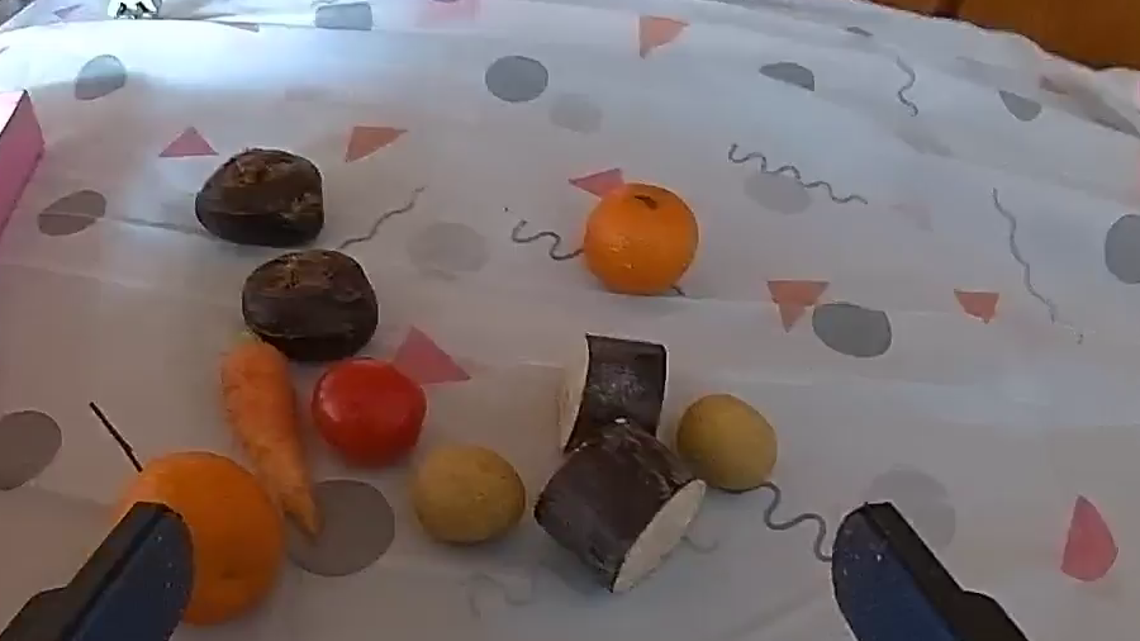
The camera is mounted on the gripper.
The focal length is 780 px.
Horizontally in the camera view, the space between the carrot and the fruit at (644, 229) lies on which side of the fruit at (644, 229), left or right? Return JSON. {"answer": "left"}
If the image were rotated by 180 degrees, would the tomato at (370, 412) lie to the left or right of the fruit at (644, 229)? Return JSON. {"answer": "right"}
